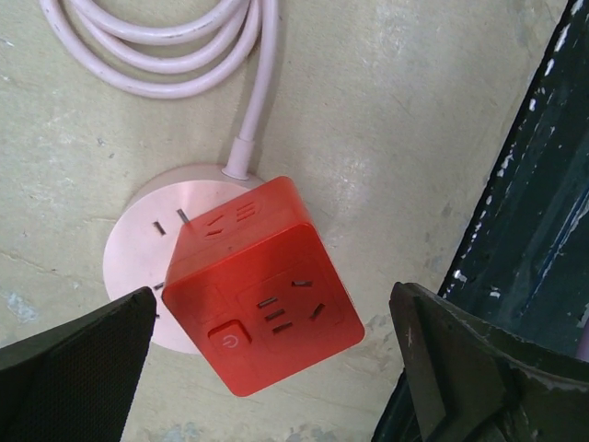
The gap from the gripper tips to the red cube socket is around 1 cm.
